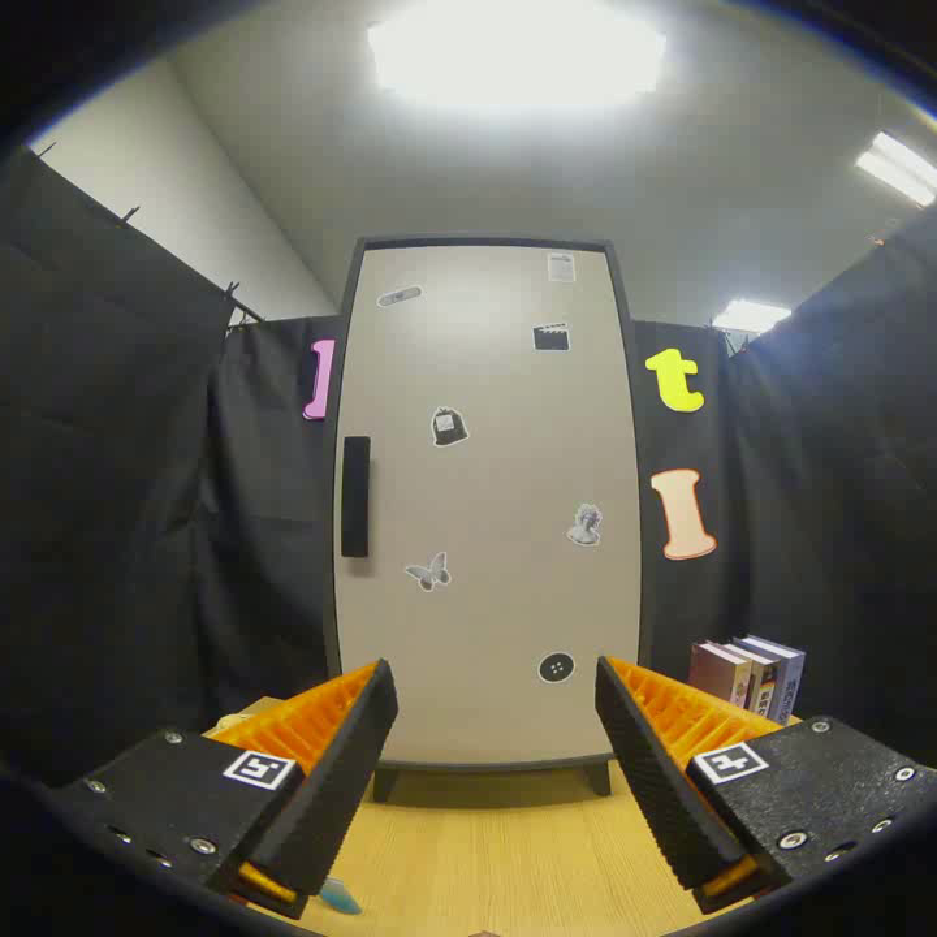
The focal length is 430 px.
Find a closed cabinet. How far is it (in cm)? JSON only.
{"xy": [491, 500], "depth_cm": 44.3}
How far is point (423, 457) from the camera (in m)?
0.44
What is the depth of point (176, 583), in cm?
87.5
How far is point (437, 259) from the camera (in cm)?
48.4
